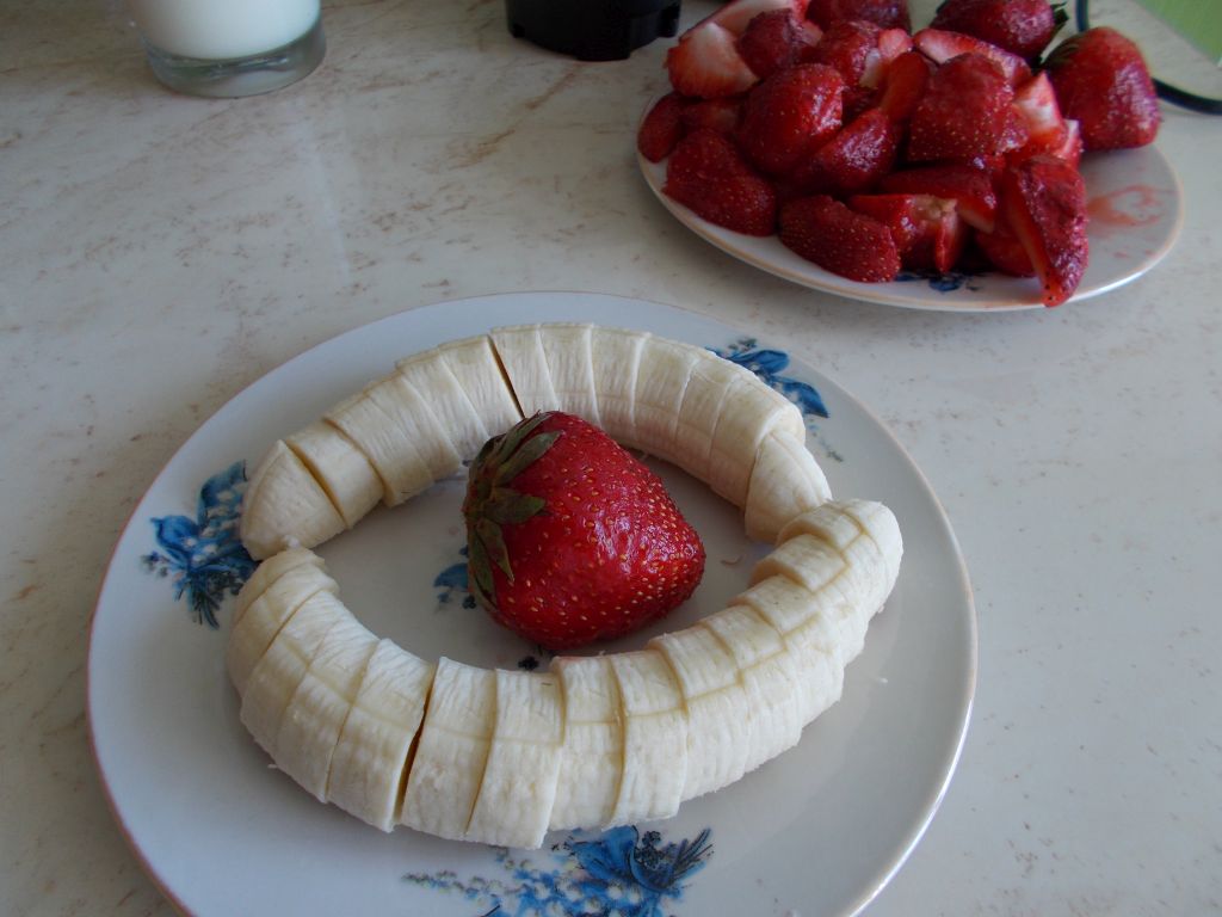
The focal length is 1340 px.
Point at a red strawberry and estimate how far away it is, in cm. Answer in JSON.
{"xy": [573, 535], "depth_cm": 29.9}
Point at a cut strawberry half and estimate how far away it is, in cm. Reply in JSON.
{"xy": [1049, 221], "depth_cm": 40.5}
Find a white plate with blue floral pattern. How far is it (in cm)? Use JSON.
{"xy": [1114, 241], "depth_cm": 42.9}
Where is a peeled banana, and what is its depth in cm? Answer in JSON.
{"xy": [573, 706], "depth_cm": 28.3}
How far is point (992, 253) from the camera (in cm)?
41.9
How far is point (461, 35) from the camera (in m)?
0.567
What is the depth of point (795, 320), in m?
0.423
